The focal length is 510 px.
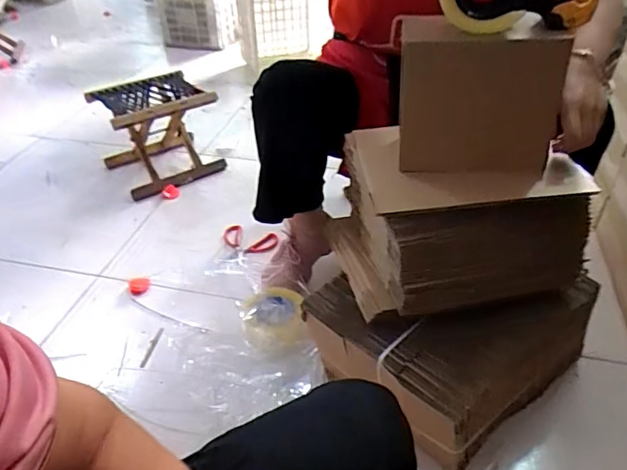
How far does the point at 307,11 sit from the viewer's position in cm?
233.4

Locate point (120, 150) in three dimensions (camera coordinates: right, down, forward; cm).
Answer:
(-63.4, -27.8, 168.0)

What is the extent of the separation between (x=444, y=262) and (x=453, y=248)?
2.4 cm

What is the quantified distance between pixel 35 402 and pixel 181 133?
1.498 m

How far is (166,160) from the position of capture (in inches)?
66.08

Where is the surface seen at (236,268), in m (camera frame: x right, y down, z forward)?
(-0.162, 0.070, 1.071)

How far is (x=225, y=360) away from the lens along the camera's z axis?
3.298ft

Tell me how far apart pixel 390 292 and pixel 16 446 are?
574mm

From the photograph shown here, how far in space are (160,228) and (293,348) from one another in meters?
0.614

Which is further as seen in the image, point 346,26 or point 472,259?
point 346,26

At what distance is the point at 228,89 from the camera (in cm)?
224.1

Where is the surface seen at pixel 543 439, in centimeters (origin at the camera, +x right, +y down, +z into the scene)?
(39.1, 34.7, 87.1)

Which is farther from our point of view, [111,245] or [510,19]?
[111,245]

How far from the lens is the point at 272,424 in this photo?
46.8 centimetres

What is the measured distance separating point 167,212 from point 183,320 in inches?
18.07

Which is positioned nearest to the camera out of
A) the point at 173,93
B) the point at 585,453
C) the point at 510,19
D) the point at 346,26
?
the point at 510,19

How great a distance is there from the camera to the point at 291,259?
1156 mm

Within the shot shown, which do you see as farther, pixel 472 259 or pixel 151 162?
pixel 151 162

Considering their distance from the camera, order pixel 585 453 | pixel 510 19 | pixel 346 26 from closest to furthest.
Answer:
pixel 510 19
pixel 585 453
pixel 346 26

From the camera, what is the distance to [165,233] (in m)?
1.384

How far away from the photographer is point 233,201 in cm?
137.8

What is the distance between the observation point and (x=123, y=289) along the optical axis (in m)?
1.214

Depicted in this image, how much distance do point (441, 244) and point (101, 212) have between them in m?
1.208
